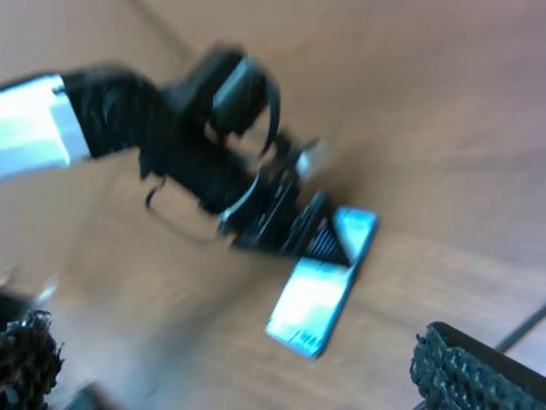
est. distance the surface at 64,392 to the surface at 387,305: 592 mm
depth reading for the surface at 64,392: 621 mm
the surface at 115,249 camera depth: 757 mm
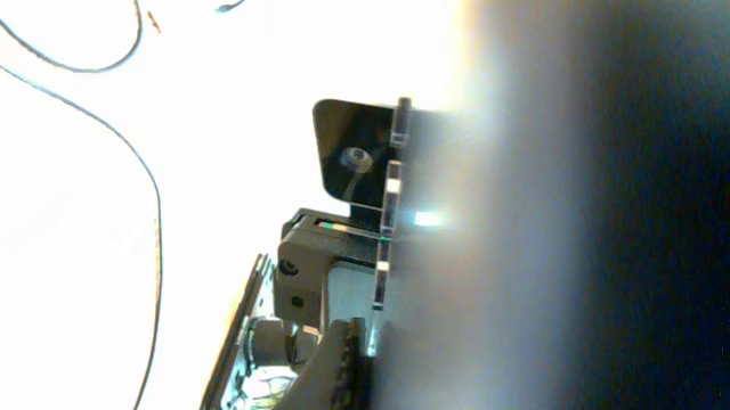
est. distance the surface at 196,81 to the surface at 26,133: 246 mm
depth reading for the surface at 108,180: 341 mm
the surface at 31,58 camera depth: 283 mm
